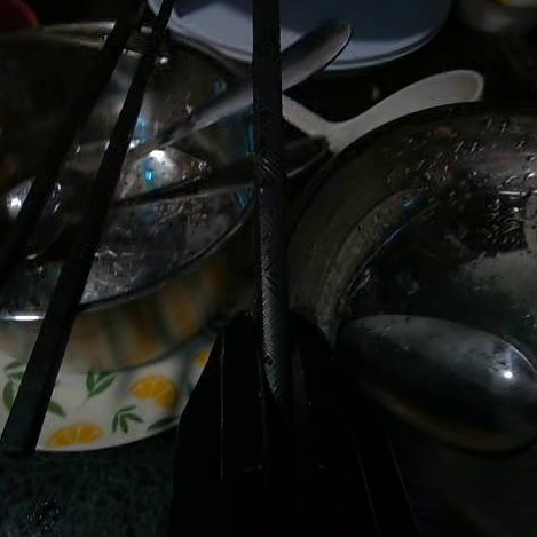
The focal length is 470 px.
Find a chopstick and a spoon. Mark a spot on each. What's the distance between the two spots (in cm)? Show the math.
Chopstick: at (22, 431), depth ≈ 8.9 cm
Spoon: at (453, 379), depth ≈ 15.9 cm
Difference in the image plane ≈ 11.8 cm
Depth difference = 15.9 - 8.9 = 7.0 cm
Distance = √(difference in the image plane² + depth difference²) = √(11.8² + 7.0²) = 13.7 cm
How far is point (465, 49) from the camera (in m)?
0.33
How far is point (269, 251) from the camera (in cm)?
9.5
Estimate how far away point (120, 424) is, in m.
0.17
